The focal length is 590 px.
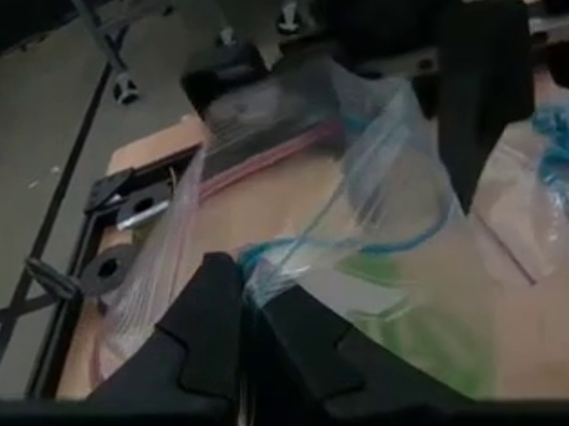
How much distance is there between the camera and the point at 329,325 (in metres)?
0.08

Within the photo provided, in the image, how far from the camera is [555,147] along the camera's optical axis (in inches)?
18.78

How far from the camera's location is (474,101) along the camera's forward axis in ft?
0.67

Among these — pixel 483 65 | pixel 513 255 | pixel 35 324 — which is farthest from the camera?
pixel 35 324

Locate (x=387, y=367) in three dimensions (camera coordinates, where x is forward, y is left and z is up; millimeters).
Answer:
(68, -11, -17)

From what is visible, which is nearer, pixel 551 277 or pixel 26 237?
pixel 551 277

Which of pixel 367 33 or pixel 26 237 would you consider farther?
pixel 26 237

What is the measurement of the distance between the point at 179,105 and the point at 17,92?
1.88 m

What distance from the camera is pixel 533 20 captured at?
22.9 cm

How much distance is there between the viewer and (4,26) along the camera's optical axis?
4.36 m

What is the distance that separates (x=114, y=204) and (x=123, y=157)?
0.415ft

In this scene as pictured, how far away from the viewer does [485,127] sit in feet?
0.68

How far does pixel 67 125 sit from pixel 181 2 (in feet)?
4.07

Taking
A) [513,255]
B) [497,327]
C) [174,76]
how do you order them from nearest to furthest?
1. [497,327]
2. [513,255]
3. [174,76]

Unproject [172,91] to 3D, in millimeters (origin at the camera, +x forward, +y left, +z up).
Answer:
(2735, 539, 585)

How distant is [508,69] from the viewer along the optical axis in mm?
223

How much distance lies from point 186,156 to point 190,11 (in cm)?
306.5

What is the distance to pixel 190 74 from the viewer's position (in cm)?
25.4

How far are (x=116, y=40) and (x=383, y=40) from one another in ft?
12.30

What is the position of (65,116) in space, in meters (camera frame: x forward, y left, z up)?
(3.081, 1.211, 0.534)

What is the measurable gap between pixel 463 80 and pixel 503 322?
23.4 cm

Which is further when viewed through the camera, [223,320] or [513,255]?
[513,255]

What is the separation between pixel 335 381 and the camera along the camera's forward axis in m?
0.07
